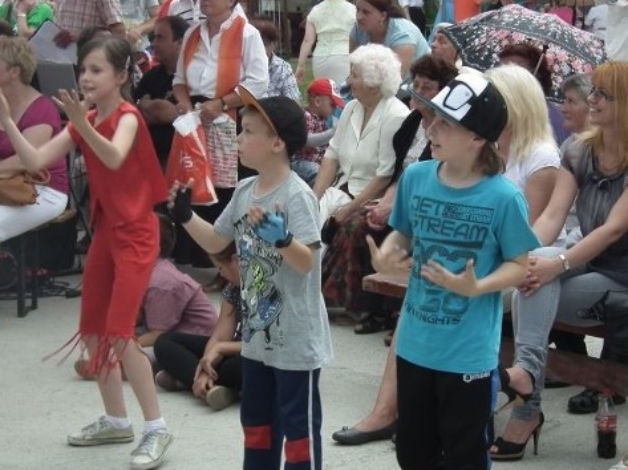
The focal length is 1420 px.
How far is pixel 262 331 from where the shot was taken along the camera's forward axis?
4.91 meters

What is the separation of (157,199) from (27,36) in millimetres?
5372

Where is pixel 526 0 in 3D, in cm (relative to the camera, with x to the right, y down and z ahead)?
(362, -399, 2406)

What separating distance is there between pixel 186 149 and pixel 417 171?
218 centimetres

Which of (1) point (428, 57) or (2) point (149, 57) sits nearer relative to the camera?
(1) point (428, 57)

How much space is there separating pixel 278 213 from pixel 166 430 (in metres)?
1.51

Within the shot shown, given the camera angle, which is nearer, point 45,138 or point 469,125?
point 469,125

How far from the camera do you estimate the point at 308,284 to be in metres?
4.90

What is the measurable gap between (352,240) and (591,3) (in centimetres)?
501

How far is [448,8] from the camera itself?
86.3ft

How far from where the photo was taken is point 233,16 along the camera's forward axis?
8.75 m

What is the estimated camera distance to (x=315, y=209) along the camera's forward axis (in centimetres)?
491

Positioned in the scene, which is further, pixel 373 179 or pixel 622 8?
pixel 622 8

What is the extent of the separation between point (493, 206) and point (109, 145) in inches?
66.6

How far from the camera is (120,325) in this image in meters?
5.61

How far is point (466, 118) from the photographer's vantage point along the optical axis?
4.36 m

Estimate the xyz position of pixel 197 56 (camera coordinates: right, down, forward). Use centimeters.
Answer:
(-73, -111, 884)

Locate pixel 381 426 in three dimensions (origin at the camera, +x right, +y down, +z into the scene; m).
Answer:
(0.28, 0.81, 5.97)

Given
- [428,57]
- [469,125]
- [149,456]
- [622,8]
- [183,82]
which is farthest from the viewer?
[622,8]

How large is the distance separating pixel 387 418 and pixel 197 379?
39.1 inches

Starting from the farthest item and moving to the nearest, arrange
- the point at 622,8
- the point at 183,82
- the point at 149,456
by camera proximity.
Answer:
the point at 622,8, the point at 183,82, the point at 149,456

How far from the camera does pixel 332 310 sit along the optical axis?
27.3 ft

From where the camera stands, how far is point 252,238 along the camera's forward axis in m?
4.94
